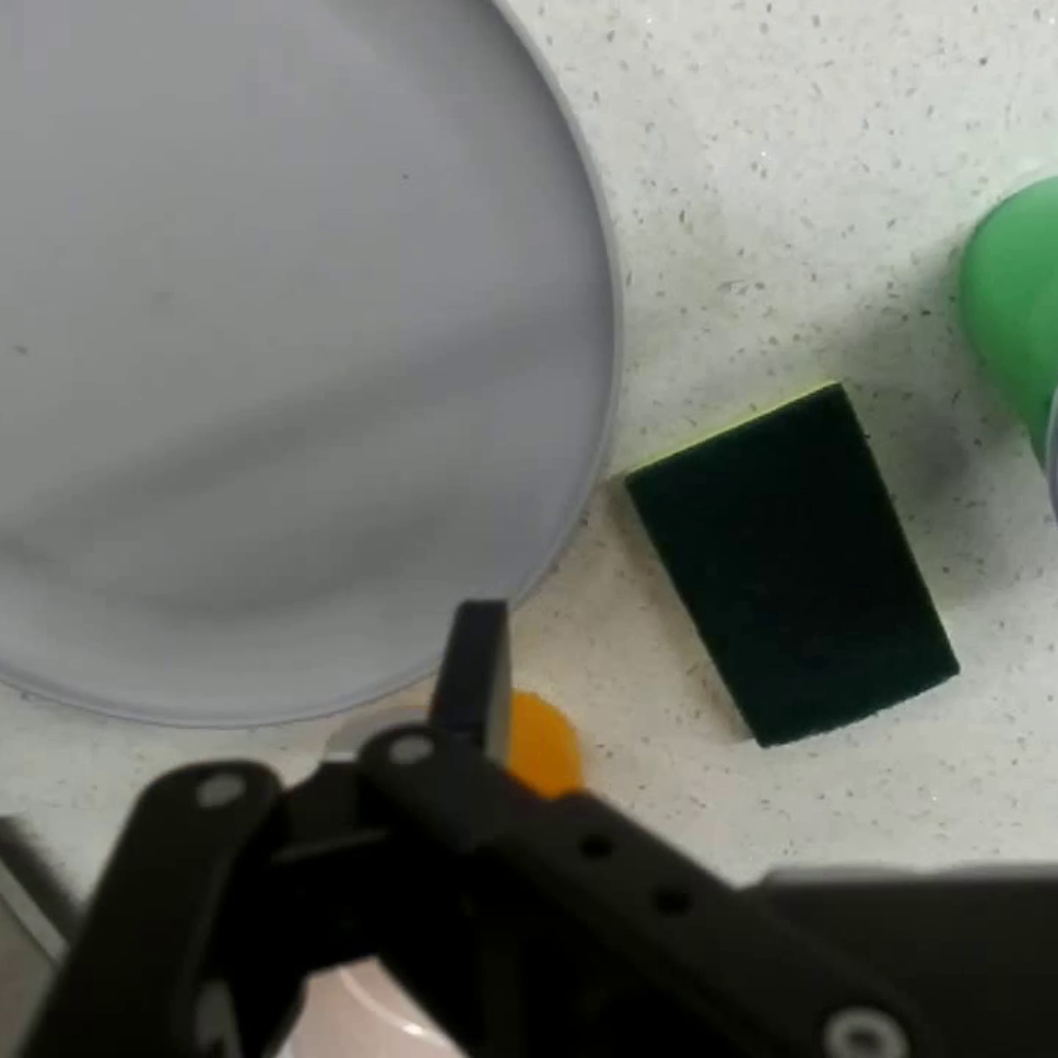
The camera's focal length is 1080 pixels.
Which side of the sponge @ (767, 516) is the grey plate @ (134, 269) on in the image, left or right?

left

Toward the grey plate @ (134, 269) in the image: is the sponge @ (767, 516) moved up or down?

up

Compared with 99 mm, is the sponge @ (767, 516) narrower?

Yes

